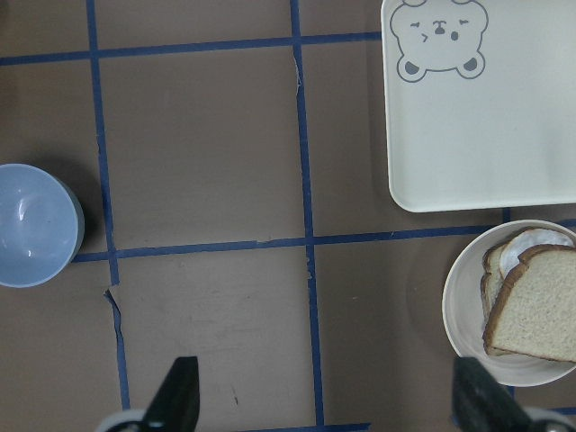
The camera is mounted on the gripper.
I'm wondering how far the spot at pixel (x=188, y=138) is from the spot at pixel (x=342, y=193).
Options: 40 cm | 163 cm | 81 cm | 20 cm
20 cm
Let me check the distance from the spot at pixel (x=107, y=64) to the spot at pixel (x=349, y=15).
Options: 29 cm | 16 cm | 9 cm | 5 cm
29 cm
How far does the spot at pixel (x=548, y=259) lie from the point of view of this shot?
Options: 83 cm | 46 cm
46 cm
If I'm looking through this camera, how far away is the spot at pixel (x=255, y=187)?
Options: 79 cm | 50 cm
50 cm
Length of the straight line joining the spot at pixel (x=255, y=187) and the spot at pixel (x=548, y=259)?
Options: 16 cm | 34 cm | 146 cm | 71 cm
34 cm
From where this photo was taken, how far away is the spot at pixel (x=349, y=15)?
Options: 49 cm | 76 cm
49 cm
